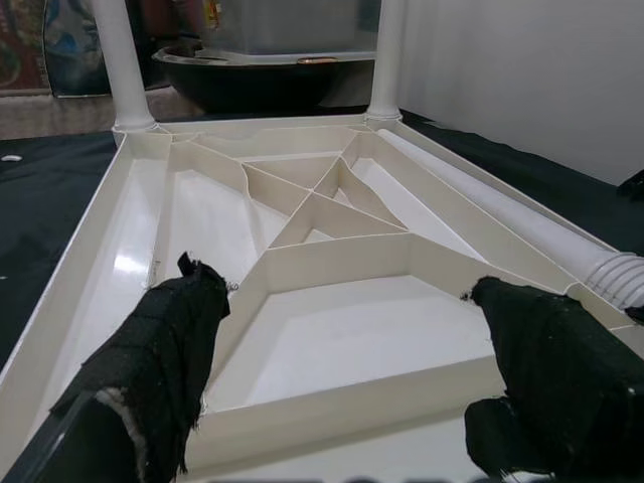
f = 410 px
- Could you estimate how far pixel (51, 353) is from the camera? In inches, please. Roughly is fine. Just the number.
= 7
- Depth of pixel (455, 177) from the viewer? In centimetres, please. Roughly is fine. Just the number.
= 36
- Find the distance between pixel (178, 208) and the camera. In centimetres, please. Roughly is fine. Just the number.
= 33
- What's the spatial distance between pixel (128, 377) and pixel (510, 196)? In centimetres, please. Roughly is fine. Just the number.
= 31
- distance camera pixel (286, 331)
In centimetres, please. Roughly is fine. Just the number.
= 21
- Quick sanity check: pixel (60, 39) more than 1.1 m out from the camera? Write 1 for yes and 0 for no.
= 0
